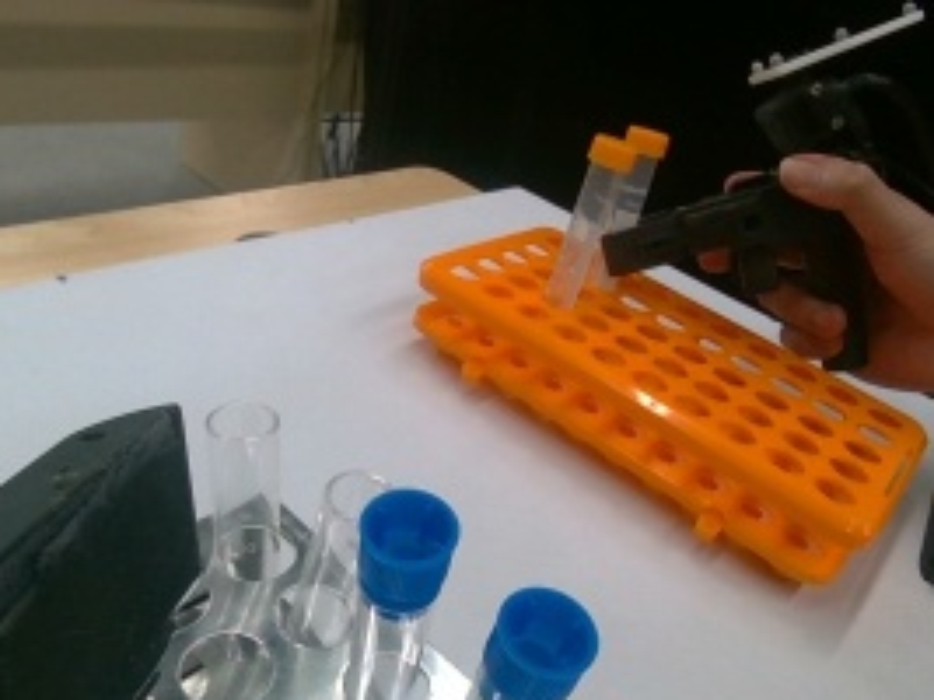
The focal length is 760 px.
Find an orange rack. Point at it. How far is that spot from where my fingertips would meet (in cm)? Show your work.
Where the fingertips would meet: at (546, 433), depth ≈ 11.2 cm
Orange rack: at (743, 432), depth ≈ 33.2 cm
Forward = object depth - fingertip depth = 33.2 - 11.2 = 22.0 cm
Right of the fingertips ≈ 10.6 cm
Down from the fingertips ≈ 0.3 cm
Straight-line distance = √(forward² + right² + down²) = √(22.0² + 10.6² + 0.3²) = 24.4 cm
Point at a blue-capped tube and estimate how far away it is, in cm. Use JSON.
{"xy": [411, 523], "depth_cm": 12.9}
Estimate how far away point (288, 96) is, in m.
1.757
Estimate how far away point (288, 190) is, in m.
0.596
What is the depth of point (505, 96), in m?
1.365
